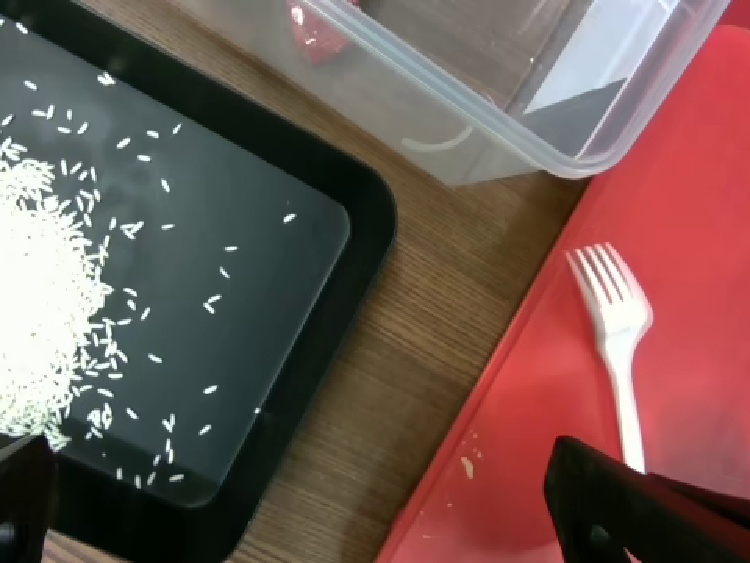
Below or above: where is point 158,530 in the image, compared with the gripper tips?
In the image, point 158,530 is below the gripper tips.

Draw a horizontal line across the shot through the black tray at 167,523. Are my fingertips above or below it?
The fingertips appear above the black tray at 167,523 in the shot.

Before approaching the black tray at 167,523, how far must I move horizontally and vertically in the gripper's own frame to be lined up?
You'd move 2.4 inches to the left and 5.0 inches down.

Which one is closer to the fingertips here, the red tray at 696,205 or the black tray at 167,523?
The black tray is the nearer one.

